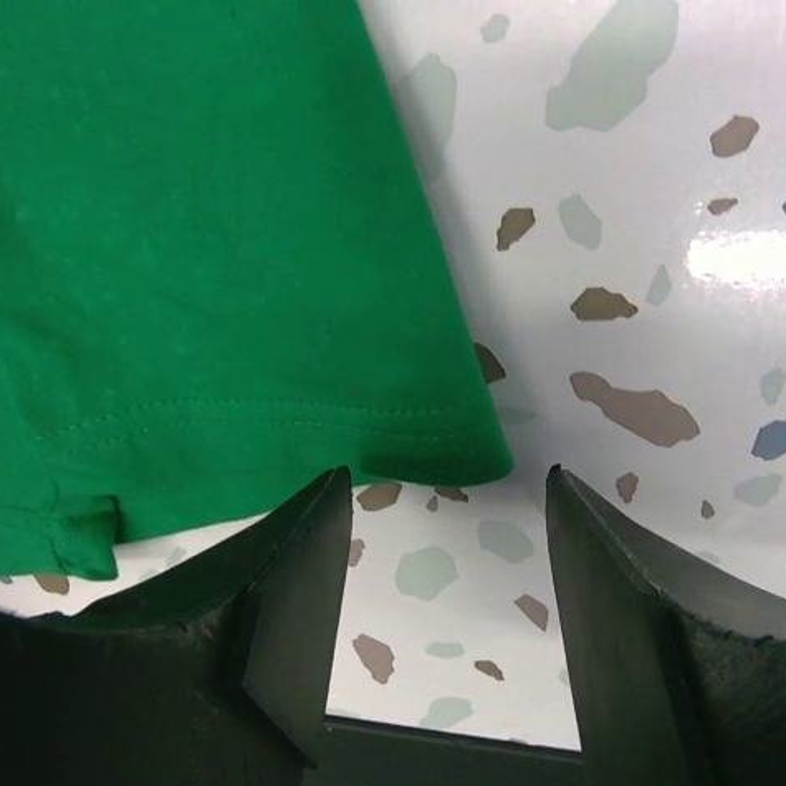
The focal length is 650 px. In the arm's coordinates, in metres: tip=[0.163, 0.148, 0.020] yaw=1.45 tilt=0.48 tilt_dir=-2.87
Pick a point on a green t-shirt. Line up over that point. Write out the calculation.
Green t-shirt: pixel (184, 305)
Going straight down, the gripper lands at: (454, 466)
Error right in the picture: about -0.064 m
Error up in the picture: about 0.038 m
Picture right, in the arm's axes = (cos(yaw), sin(yaw)) = (cos(1.45), sin(1.45)) = (0.121, 0.993)
Picture up, in the arm's axes = (-sin(yaw), cos(yaw)) = (-0.993, 0.121)
Move = error right * picture right + error up * picture up = -0.064 * (0.121, 0.993) + 0.038 * (-0.993, 0.121) = (-0.045, -0.059) m
Goal = tip + move = (0.163, 0.148) + (-0.045, -0.059) = (0.118, 0.089) m
Distance to move = sqrt((-0.045)^2 + (-0.059)^2) = 0.074 m
Lined up to begin with (within 0.02 m)? 0.074 >= 0.02, so no
